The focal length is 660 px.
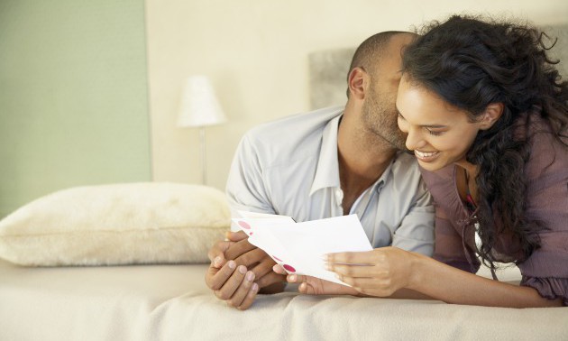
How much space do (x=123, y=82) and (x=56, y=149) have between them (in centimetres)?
73

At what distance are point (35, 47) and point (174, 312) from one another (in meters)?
3.85

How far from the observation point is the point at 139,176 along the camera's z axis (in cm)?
472

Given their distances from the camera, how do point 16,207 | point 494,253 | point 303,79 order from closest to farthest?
1. point 494,253
2. point 303,79
3. point 16,207

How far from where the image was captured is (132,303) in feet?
5.45

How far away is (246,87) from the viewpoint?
4.36m

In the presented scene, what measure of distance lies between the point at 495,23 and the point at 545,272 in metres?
0.56

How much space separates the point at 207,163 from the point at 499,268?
10.2 feet

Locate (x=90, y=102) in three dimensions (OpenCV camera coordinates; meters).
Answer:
(-1.38, -0.49, 4.74)

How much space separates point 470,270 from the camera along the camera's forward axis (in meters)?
1.86

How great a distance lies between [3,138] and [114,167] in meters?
0.96

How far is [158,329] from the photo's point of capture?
1.58m

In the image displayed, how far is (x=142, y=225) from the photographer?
6.91ft

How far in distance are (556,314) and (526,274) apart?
186 millimetres

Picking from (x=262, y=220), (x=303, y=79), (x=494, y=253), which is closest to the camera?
(x=262, y=220)

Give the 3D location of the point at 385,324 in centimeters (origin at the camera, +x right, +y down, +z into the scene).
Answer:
(20, 31, 134)

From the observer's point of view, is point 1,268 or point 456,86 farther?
point 1,268

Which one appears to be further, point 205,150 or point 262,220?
point 205,150

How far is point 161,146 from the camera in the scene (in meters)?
4.68

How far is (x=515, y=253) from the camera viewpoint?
151 centimetres

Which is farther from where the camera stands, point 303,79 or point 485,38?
point 303,79

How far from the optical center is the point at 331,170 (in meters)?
1.87

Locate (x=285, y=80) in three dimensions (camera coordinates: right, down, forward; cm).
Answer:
(1, -57, 421)
